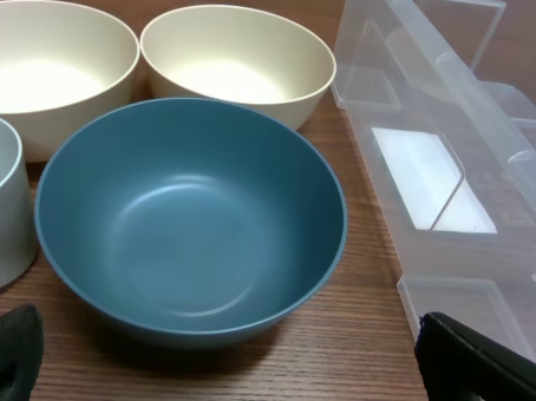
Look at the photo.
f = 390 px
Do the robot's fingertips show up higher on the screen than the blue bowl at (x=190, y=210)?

No

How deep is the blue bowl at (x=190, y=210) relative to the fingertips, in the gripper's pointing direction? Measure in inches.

Around 6.9in

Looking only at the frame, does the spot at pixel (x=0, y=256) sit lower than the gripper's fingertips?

No

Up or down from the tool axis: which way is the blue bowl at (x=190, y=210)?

Down

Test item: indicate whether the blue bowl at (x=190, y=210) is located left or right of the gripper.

Left

